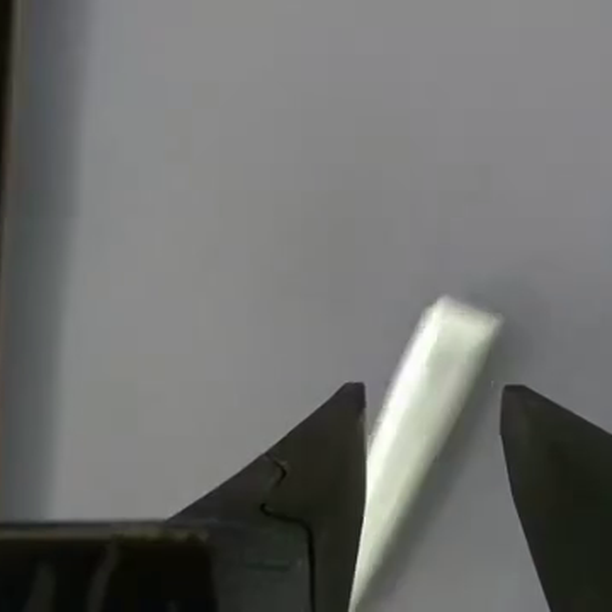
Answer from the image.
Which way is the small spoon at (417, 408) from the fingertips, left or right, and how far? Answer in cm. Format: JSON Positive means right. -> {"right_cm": -0.3}
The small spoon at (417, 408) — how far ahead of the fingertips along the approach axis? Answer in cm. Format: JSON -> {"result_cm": 1.6}
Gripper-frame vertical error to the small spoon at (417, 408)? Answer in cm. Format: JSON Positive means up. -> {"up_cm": -1.0}
